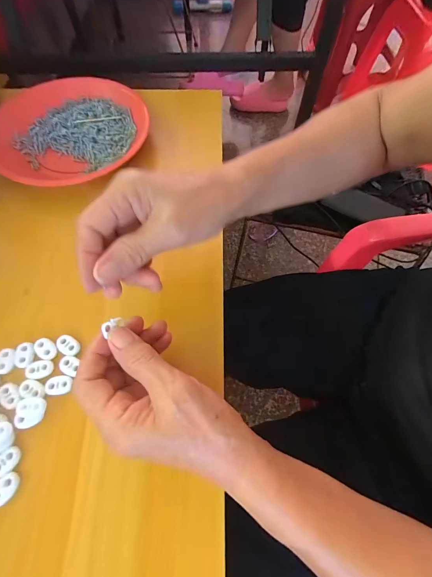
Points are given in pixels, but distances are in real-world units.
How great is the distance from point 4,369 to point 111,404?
5.46 inches

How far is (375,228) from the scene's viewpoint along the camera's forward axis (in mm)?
383

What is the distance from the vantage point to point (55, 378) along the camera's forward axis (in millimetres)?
250

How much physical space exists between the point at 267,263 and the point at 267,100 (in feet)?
2.44

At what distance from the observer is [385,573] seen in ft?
0.58

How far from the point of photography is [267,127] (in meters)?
1.19

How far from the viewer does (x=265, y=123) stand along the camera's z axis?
1.18 meters

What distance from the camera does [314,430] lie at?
1.191ft

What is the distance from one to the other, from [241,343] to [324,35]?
1221mm

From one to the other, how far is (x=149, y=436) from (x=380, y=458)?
0.28 meters

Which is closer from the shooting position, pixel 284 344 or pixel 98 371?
pixel 98 371

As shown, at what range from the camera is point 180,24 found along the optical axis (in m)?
1.69

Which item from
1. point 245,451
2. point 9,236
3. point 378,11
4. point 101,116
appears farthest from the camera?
point 378,11

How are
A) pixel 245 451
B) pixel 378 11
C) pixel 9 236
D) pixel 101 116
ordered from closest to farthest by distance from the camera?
pixel 245 451 < pixel 9 236 < pixel 101 116 < pixel 378 11

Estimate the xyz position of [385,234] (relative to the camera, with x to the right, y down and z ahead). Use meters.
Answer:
(0.227, -0.071, 0.379)

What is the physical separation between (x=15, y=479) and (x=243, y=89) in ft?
4.31

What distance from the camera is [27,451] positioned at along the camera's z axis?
0.23m

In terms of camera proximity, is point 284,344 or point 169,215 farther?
point 284,344

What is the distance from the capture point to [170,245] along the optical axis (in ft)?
0.68

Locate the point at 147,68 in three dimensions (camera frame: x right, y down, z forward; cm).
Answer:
(-13.3, -43.0, 56.5)

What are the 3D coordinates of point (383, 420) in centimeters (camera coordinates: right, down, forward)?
(20.1, 15.9, 34.0)

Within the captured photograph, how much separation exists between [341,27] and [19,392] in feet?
4.71

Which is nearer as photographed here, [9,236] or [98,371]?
[98,371]
